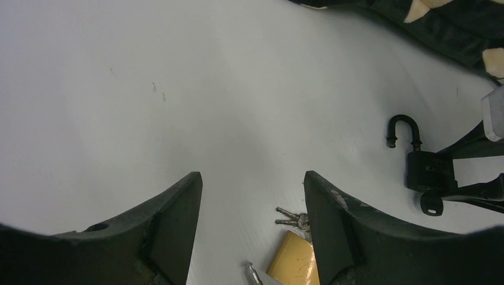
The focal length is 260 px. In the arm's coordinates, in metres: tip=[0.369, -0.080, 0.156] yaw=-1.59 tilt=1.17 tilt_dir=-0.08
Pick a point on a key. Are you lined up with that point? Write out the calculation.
Key: pixel (298, 221)
Going straight down, the gripper lands at: (234, 196)
Error right in the image: about 0.074 m
Error up in the image: about -0.028 m
Image right, in the arm's axes = (cos(yaw), sin(yaw)) = (cos(-1.59), sin(-1.59)) = (-0.019, -1.000)
Image up, in the arm's axes = (-sin(yaw), cos(yaw)) = (1.000, -0.019)
Move = error right * image right + error up * image up = 0.074 * (-0.019, -1.000) + (-0.028) * (1.000, -0.019) = (-0.029, -0.073) m
Goal = tip + move = (0.369, -0.080) + (-0.029, -0.073) = (0.340, -0.153) m
Length of the move = sqrt((-0.029)^2 + (-0.073)^2) = 0.079 m
Lined up (within 0.02 m)? 0.079 >= 0.02, so no
